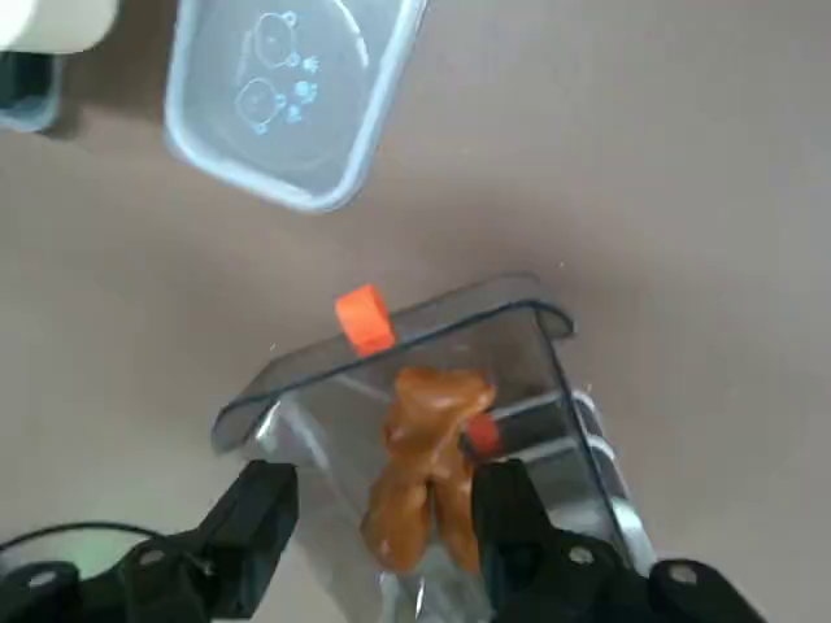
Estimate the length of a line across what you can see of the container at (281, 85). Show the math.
Actual span ≈ 12.3 cm
Opposite edges: (166, 106), (387, 106)
Apparent span = 387 - 166 = 221 px
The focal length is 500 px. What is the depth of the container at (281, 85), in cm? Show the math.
Distance from the camera = focal length · actual span / apparent span = 500 · 12.3 / 221 = 27.8 cm
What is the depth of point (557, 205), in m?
0.28
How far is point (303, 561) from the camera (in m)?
0.40
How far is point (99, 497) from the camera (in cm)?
39.6
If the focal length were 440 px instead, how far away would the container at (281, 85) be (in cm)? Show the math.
Distance from the camera = focal length · actual span / apparent span = 440 · 12.3 / 221 = 24.5 cm
